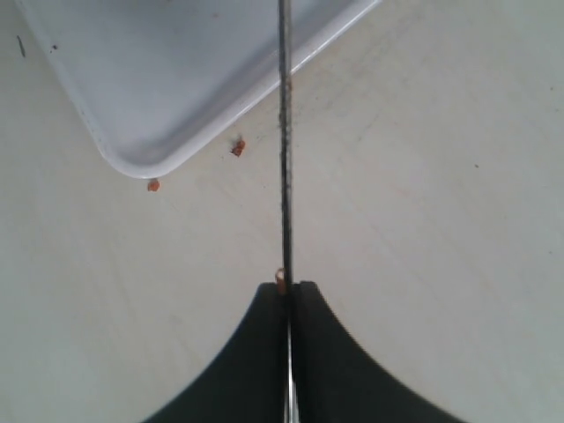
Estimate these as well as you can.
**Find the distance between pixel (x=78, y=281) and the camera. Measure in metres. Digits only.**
0.246

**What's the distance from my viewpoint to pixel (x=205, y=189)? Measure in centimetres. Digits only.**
22.0

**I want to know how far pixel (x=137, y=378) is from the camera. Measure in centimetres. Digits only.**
23.3

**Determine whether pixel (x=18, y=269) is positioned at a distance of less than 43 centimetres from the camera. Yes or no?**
Yes

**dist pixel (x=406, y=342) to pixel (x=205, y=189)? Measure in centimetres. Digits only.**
11.8

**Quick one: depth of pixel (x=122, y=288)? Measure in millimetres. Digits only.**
236

